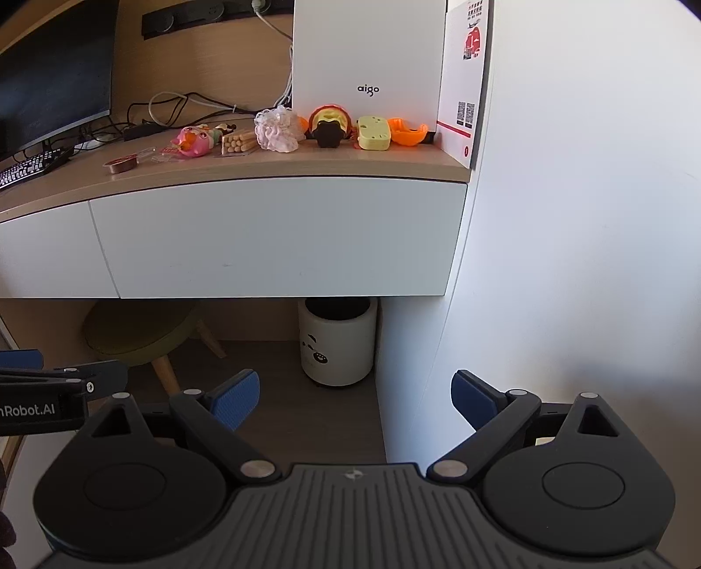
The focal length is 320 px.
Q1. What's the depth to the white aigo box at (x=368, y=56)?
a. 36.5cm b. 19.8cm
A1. a

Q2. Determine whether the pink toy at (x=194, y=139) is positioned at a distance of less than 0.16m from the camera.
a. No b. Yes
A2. a

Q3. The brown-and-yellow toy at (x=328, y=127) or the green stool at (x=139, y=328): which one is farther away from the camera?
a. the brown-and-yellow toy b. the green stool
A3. b

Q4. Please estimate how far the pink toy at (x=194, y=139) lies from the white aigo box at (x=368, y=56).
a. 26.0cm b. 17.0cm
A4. a

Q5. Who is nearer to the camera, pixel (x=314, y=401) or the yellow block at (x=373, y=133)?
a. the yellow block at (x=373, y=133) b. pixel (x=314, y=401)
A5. a

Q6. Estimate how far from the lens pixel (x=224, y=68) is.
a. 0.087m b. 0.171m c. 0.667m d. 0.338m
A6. c

